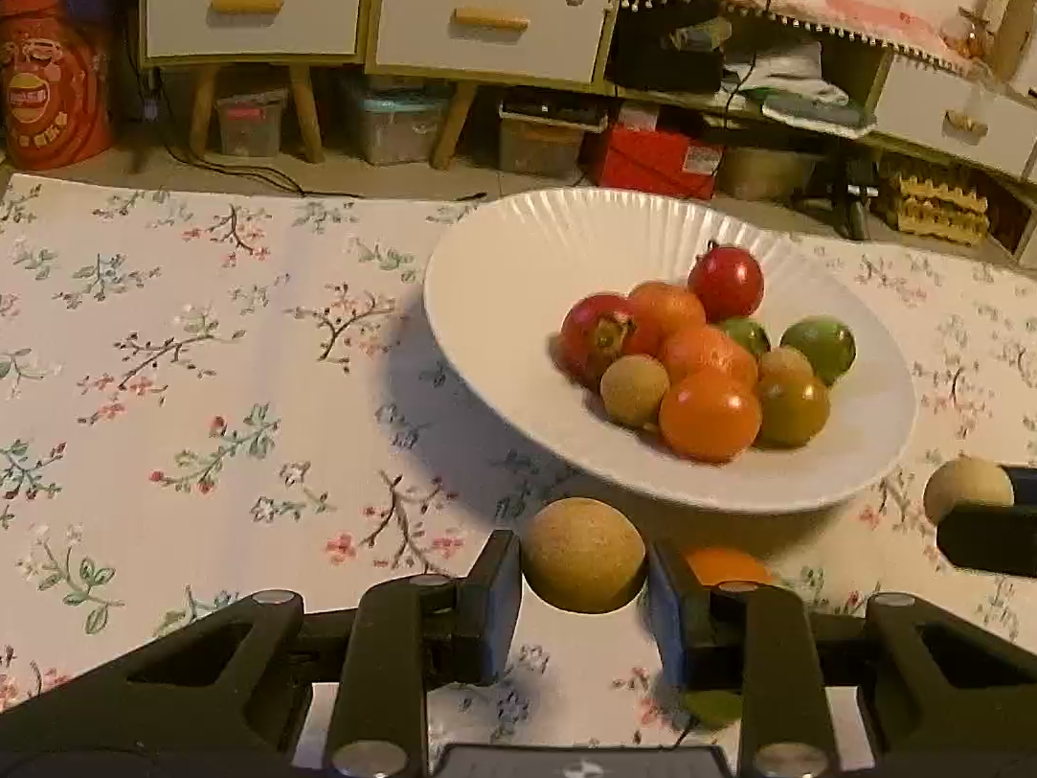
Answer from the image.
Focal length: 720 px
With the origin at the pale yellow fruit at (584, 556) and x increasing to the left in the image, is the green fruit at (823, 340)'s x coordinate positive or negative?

Negative

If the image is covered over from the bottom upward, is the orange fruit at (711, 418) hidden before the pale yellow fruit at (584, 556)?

No

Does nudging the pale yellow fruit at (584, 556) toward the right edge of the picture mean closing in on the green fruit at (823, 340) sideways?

Yes

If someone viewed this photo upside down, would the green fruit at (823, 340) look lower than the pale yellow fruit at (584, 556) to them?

Yes

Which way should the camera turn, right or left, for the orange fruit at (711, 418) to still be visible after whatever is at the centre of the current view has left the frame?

Right

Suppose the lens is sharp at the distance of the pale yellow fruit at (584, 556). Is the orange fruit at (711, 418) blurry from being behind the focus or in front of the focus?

Behind the focus

